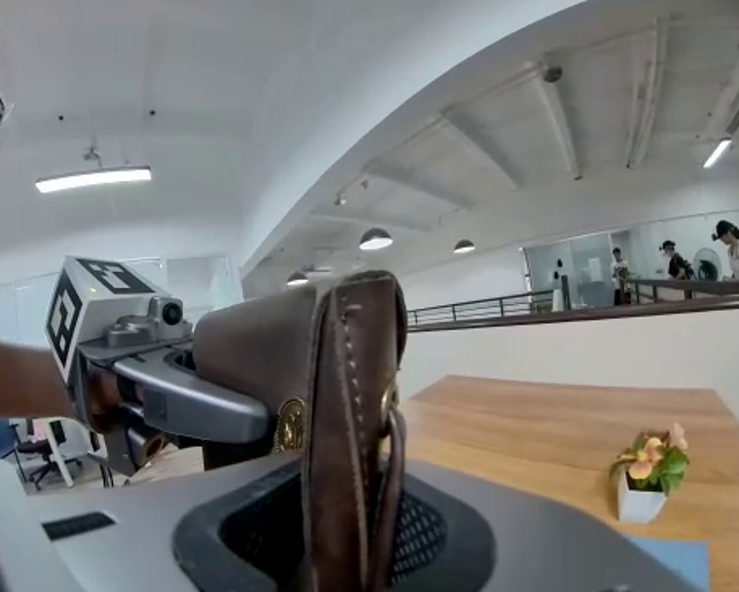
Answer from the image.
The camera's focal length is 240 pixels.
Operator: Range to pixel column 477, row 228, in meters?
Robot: about 6.403 m
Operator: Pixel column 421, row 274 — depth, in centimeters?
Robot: about 750.6 cm
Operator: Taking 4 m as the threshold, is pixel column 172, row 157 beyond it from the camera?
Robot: no
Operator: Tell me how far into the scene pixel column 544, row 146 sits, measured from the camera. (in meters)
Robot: about 3.931 m
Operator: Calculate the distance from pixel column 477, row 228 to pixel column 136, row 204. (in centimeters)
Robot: about 727.4 cm
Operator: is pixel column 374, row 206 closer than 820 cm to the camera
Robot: yes
